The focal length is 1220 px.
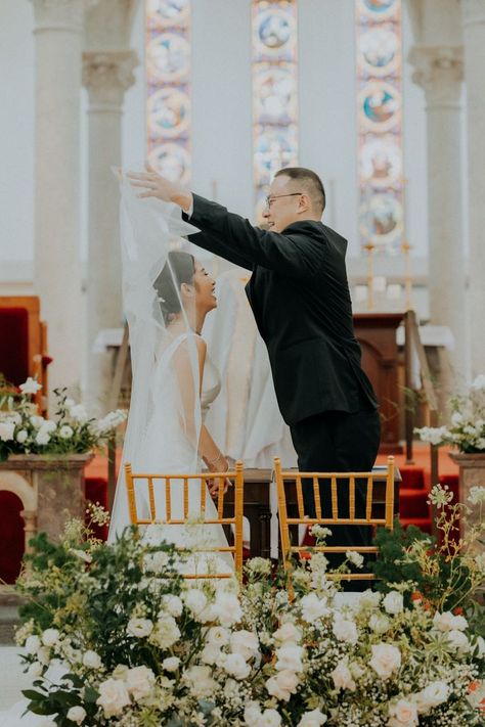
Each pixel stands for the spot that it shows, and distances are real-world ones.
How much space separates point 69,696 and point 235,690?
428 mm

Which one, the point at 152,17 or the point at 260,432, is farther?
the point at 152,17

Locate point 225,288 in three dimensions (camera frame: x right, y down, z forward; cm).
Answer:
(-10, -43, 709)

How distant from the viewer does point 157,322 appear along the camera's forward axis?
490 centimetres

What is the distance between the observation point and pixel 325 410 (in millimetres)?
4637

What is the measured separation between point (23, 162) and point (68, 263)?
771cm

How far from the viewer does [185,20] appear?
17.1m

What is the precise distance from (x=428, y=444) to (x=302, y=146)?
6.24 metres

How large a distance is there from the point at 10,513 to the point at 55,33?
14.9ft

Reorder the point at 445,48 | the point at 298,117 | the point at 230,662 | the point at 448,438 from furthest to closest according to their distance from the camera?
the point at 298,117 > the point at 445,48 > the point at 448,438 > the point at 230,662

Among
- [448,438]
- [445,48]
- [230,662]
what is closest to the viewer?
[230,662]

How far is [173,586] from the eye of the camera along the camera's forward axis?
3.19m

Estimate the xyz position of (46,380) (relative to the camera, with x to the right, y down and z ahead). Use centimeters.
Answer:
(-144, 13, 897)

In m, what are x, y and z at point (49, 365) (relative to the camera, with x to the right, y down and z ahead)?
(-1.49, 0.02, 9.43)

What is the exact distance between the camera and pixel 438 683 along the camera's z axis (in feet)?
10.0

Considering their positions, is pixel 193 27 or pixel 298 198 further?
pixel 193 27

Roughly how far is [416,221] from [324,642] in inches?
539

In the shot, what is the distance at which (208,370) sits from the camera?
5.49 m

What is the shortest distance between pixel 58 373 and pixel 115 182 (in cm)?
398

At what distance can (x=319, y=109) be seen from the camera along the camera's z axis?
16828 mm

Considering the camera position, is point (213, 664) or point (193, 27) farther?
point (193, 27)

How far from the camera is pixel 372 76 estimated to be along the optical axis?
1691cm

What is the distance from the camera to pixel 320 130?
16766 millimetres
